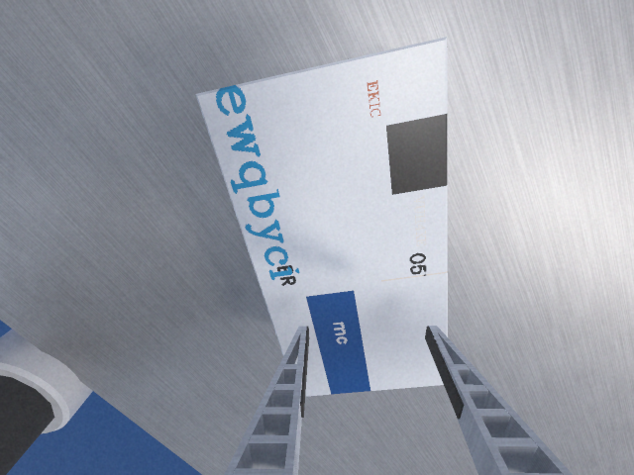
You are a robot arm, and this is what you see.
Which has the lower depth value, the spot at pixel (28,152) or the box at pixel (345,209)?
The box at pixel (345,209).
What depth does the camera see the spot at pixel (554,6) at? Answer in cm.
~12.7 centimetres.
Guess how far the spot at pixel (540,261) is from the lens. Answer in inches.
~7.2 inches.
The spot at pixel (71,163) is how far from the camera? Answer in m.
~0.169 metres.
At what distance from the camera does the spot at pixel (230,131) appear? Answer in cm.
~10.4 centimetres.
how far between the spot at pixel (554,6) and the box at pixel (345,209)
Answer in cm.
~12.9 centimetres.
